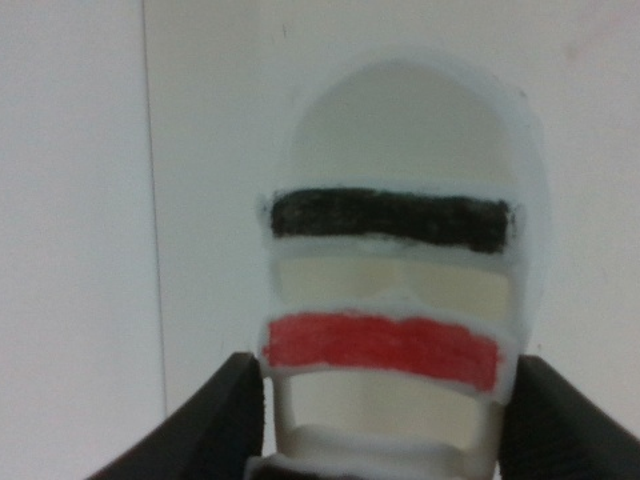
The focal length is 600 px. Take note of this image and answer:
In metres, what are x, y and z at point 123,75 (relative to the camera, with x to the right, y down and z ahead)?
(-0.112, -0.094, 0.348)

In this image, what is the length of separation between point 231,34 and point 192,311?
168 millimetres

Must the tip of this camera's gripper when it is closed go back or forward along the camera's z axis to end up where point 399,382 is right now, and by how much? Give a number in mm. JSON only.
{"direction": "back", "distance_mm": 21}

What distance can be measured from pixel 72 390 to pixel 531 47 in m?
0.30

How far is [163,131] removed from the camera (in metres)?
0.35

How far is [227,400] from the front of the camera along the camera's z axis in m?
0.10

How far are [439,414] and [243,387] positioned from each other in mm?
33

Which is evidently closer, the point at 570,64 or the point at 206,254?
the point at 570,64

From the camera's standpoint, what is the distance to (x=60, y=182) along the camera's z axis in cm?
33.3

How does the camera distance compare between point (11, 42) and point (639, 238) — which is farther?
point (11, 42)

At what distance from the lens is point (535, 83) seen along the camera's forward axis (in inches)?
9.91

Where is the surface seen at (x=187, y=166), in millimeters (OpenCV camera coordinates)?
(-76, -43, 350)

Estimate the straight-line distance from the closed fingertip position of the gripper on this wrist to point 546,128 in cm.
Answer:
18.0

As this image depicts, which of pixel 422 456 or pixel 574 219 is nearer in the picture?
pixel 422 456

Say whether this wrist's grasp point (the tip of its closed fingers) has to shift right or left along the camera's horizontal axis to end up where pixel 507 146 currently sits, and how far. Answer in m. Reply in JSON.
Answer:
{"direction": "right", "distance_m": 0.070}

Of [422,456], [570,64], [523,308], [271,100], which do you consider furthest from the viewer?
[271,100]

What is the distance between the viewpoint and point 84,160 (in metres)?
0.34

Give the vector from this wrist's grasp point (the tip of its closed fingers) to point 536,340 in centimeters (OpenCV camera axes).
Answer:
(9.0, 1.4, 16.1)

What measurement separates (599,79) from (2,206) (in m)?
0.29

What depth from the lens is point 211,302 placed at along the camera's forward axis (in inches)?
14.58

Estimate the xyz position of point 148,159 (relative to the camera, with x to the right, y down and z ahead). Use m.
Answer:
(-0.102, -0.048, 0.363)

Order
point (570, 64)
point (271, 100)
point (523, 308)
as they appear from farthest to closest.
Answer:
point (271, 100) > point (523, 308) > point (570, 64)

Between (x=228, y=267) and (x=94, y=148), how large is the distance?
0.329 ft

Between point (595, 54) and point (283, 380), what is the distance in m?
0.20

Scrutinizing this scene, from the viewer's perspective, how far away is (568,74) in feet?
0.80

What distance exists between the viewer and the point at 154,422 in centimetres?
41.0

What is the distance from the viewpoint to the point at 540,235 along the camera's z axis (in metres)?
0.27
